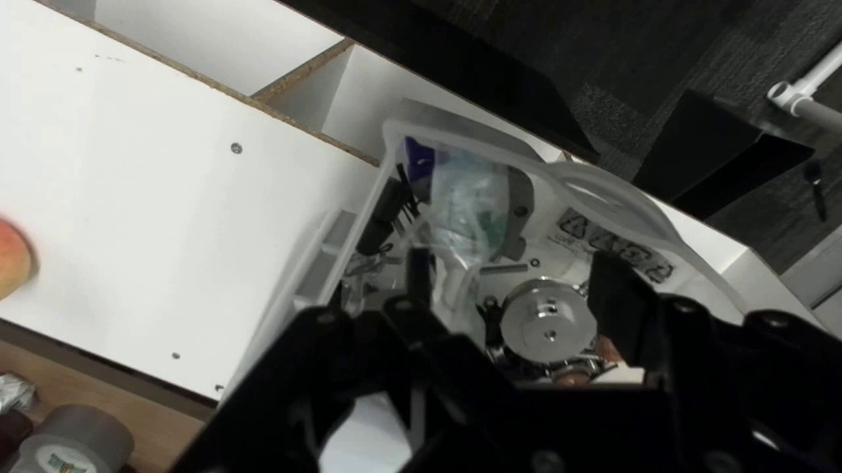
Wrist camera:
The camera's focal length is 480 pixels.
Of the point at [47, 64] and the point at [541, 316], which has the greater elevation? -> The point at [541, 316]
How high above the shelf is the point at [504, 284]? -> Roughly 0.12 m
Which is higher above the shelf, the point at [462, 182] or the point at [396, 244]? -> The point at [462, 182]
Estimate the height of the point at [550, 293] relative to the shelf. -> Roughly 0.12 m
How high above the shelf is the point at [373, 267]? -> Roughly 0.12 m
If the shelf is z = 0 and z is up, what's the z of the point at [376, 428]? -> Roughly 0.17 m
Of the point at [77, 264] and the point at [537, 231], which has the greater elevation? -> The point at [537, 231]
